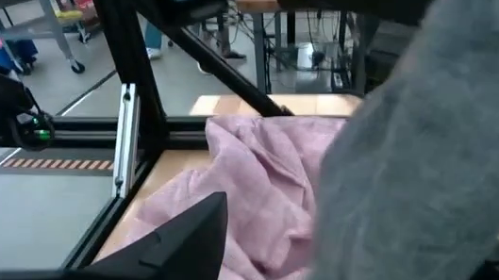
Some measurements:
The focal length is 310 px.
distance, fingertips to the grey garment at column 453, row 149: 63 millimeters.
